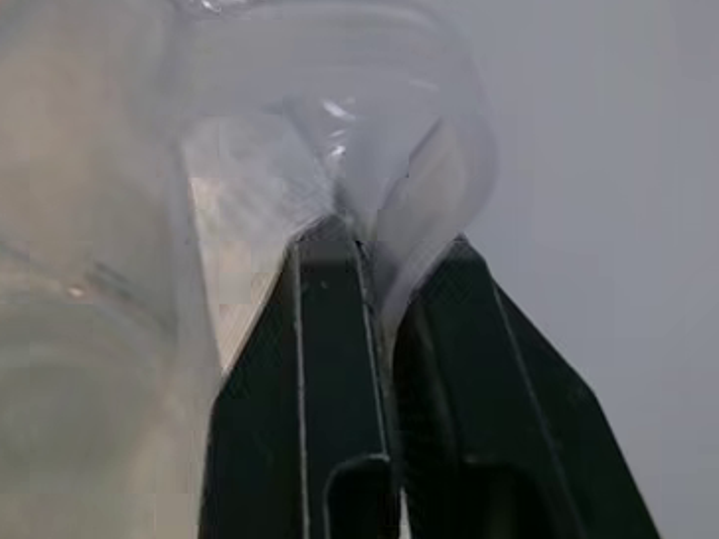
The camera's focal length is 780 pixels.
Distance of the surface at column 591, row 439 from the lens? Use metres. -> Depth: 0.065 meters.
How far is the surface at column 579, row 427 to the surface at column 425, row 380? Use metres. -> Approximately 0.014 meters.
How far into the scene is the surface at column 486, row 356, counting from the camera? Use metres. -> The surface at column 486, row 356 sits about 0.069 meters away.
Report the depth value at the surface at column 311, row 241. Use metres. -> 0.079 meters, roughly.
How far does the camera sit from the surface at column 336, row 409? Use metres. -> 0.065 meters from the camera.
